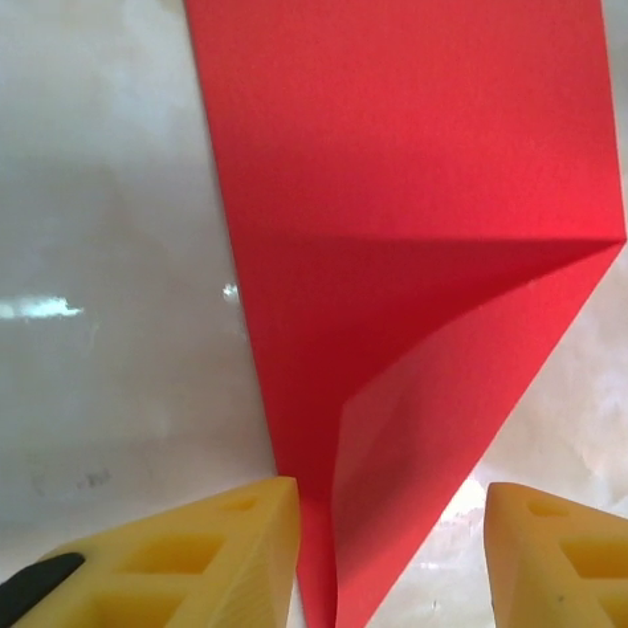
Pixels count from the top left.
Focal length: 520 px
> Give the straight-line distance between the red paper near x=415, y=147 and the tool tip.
87 millimeters
